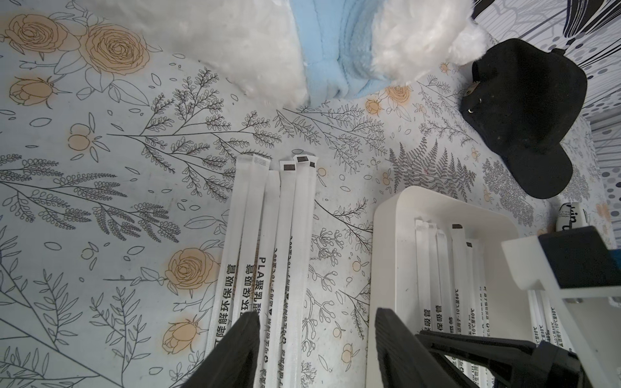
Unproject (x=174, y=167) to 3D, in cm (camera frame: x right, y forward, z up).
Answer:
(-10.2, 16.0, 1.9)

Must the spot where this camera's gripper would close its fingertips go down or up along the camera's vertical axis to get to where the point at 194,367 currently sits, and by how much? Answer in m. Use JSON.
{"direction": "down", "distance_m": 0.054}

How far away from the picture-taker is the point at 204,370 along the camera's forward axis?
2.45 inches

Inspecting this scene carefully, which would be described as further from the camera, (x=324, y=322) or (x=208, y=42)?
(x=324, y=322)

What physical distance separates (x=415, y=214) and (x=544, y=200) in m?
0.314

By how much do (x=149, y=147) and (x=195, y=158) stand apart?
3.0cm

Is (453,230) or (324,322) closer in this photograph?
(324,322)

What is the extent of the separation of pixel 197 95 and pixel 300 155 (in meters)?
0.095

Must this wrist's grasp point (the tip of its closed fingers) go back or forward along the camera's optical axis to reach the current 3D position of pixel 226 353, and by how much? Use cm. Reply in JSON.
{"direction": "back", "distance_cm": 2.8}

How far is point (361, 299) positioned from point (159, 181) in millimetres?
187

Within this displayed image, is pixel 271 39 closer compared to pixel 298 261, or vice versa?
pixel 271 39

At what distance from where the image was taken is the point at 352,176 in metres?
0.224

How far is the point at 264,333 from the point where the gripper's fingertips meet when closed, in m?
0.085

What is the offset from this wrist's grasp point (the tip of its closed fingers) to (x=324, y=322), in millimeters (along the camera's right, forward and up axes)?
(9, 87, -49)

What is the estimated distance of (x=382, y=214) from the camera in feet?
0.675

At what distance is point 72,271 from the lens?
128 millimetres

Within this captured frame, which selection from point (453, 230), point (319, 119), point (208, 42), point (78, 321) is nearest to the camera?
point (208, 42)

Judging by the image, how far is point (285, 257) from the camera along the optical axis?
0.176 metres

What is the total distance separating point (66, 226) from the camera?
131mm

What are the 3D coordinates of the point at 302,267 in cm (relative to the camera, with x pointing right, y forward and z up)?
(-0.9, 18.1, -5.6)

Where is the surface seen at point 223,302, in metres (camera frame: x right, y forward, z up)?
(-0.063, 0.153, -0.070)

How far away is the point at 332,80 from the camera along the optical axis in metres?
0.152

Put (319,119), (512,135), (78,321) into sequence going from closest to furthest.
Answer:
(78,321), (319,119), (512,135)

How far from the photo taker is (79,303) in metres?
0.126

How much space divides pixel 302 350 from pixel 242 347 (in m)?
0.120

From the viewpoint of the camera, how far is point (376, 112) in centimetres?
25.5
